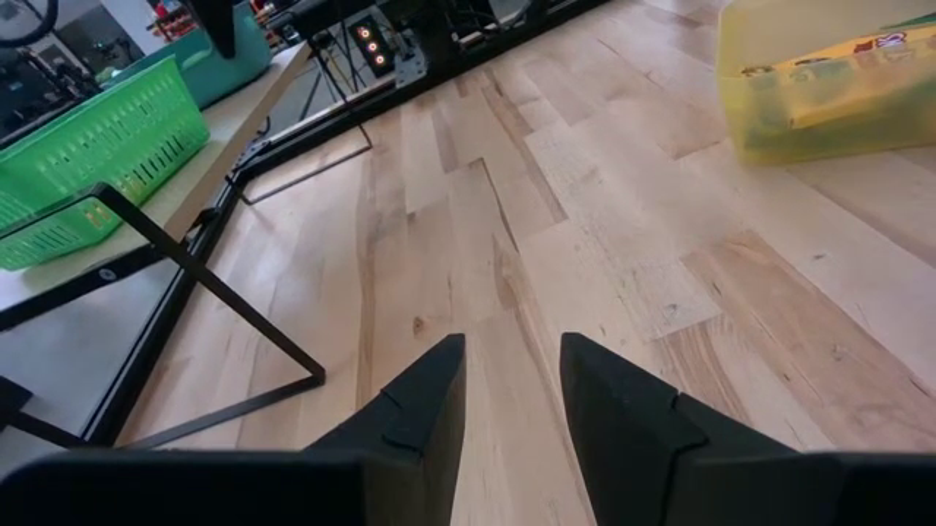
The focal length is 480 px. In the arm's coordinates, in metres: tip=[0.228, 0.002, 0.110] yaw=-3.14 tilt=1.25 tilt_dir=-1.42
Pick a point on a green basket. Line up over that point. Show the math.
Green basket: pixel (125, 139)
Going straight down, the gripper lands: below the picture
Error right in the picture ~ -0.217 m
Error up in the picture ~ 0.193 m
Picture right, in the arm's axes = (cos(yaw), sin(yaw)) = (cos(-3.14), sin(-3.14)) = (-1.000, -0.002)
Picture up, in the arm's axes = (-sin(yaw), cos(yaw)) = (0.002, -1.000)
Move = error right * picture right + error up * picture up = -0.217 * (-1.000, -0.002) + 0.193 * (0.002, -1.000) = (0.217, -0.193) m
Target = tip + move = (0.228, 0.002) + (0.217, -0.193) = (0.445, -0.191) m
Distance to move = sqrt(0.217**2 + (-0.193)**2) = 0.290 m
Lined up before moving (within 0.02 m)? 0.290 >= 0.02, so no
